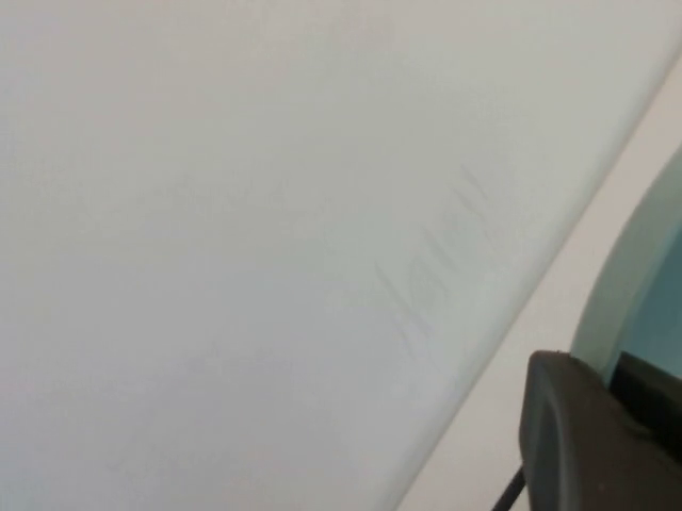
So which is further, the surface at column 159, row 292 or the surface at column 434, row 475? The surface at column 434, row 475
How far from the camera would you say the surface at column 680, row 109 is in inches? 25.9in
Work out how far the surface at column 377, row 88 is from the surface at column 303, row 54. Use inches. 2.8in
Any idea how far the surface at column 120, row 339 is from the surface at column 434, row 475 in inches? 12.5in
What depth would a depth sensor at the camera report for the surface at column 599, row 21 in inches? 24.5in
